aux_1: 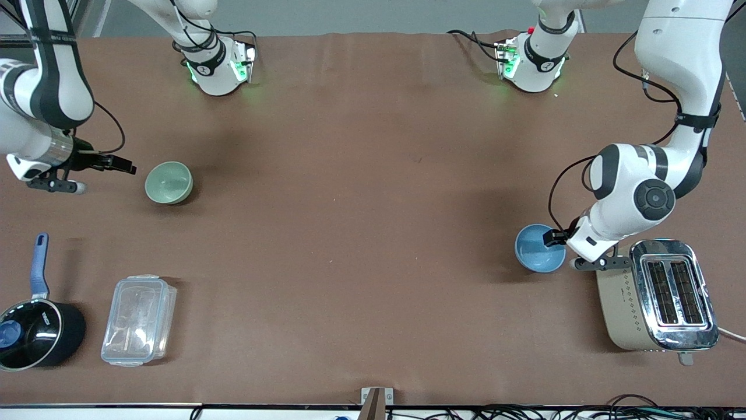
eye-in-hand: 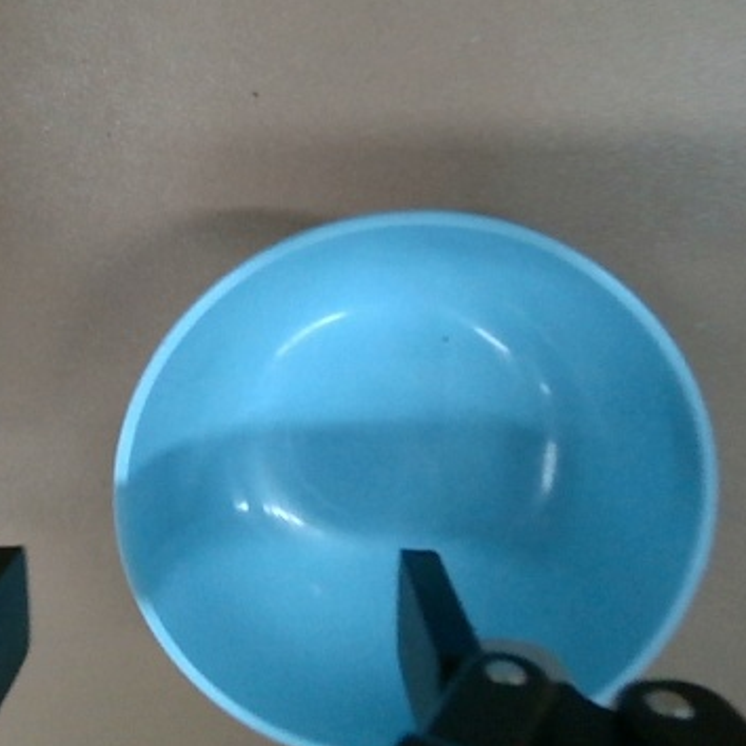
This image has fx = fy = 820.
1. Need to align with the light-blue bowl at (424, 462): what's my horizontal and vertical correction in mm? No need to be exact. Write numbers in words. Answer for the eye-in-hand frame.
right: fifty-five millimetres / up: thirteen millimetres
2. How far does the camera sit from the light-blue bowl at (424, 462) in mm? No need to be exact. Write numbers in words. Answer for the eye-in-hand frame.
two hundred twenty-four millimetres
